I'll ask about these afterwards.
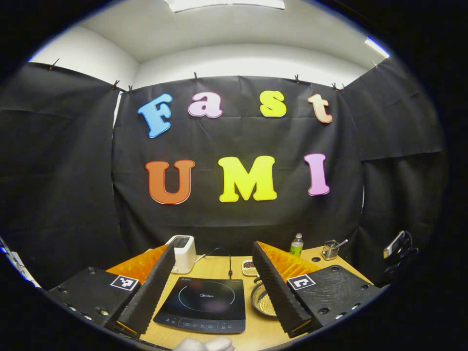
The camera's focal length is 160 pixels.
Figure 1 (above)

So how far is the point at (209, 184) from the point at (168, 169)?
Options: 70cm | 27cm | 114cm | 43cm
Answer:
27cm
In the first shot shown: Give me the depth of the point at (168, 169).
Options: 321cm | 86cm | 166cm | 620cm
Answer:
86cm
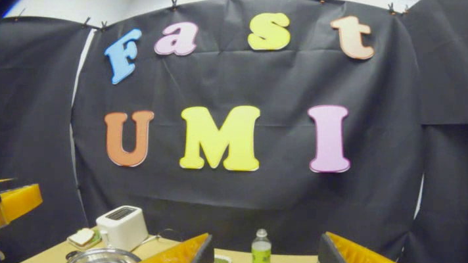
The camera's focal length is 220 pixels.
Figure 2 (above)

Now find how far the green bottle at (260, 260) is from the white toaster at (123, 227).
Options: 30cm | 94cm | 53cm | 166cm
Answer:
53cm
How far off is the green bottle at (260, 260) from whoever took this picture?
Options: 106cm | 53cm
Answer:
53cm
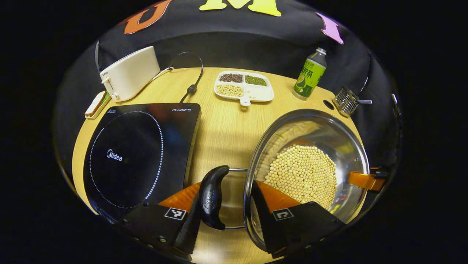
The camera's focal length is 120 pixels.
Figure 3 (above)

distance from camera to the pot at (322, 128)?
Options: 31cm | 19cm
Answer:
19cm
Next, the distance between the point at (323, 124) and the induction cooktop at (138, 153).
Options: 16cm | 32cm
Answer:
32cm
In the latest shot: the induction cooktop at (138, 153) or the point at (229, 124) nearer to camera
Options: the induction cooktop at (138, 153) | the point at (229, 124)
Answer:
the induction cooktop at (138, 153)
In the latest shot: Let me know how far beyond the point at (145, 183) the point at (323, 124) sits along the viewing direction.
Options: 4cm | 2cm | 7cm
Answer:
7cm
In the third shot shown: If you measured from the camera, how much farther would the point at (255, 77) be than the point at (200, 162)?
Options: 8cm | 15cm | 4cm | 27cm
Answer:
15cm
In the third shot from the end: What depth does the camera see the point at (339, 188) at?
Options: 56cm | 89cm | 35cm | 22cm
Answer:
89cm
